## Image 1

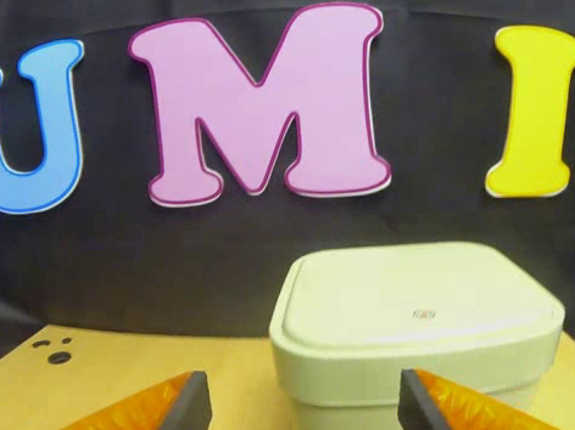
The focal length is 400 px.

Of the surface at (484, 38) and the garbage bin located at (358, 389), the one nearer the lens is the garbage bin located at (358, 389).
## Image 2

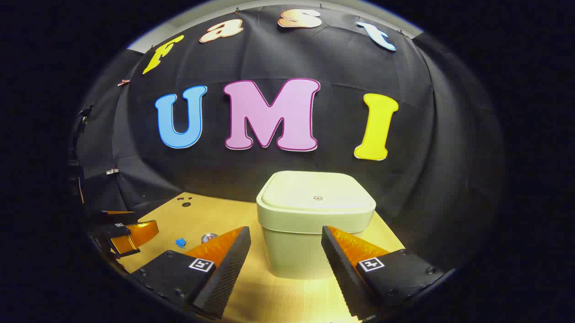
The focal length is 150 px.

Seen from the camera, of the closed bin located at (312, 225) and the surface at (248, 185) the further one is the surface at (248, 185).
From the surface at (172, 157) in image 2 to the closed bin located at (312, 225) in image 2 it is 75.4 cm.
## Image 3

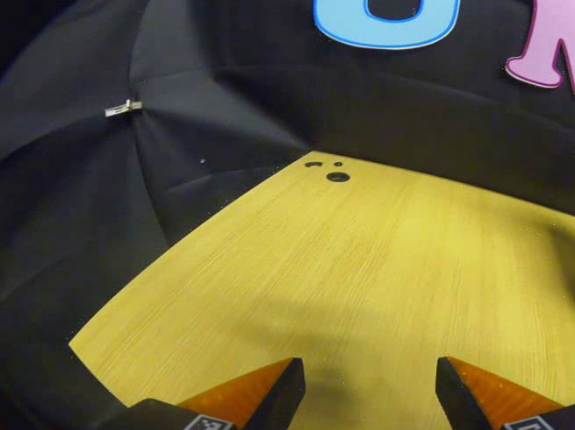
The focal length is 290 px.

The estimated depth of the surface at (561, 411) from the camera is 3.6 cm.
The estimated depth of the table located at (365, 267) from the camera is 37.9 cm.
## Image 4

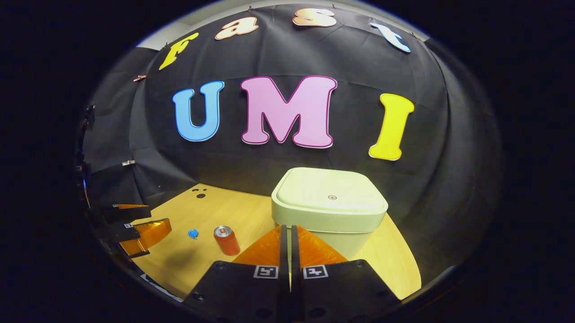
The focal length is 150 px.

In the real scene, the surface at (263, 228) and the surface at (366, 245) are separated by 37.4 cm, point to point.
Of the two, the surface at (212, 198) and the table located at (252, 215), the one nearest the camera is the table located at (252, 215).
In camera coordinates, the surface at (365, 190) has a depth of 23.8 cm.
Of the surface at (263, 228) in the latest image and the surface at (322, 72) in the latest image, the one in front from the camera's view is the surface at (322, 72) in the latest image.
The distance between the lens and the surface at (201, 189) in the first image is 55.5 cm.
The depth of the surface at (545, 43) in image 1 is 42.7 cm.
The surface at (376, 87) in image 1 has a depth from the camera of 48.7 cm.
